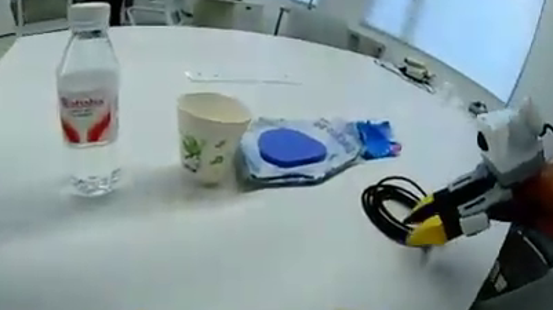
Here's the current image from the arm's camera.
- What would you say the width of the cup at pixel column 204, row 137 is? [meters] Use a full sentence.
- Edge to edge, the cup at pixel column 204, row 137 spans 0.059 meters.
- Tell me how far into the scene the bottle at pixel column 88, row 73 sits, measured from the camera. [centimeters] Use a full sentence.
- Seen from the camera, the bottle at pixel column 88, row 73 lies at a depth of 18.2 centimeters.
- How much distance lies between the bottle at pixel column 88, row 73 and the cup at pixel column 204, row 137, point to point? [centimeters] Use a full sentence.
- Measured in 3D, the distance from the bottle at pixel column 88, row 73 to the cup at pixel column 204, row 137 is 12.0 centimeters.
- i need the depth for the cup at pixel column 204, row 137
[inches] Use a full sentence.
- Along the camera's viewing axis, the cup at pixel column 204, row 137 is 10.4 inches out.
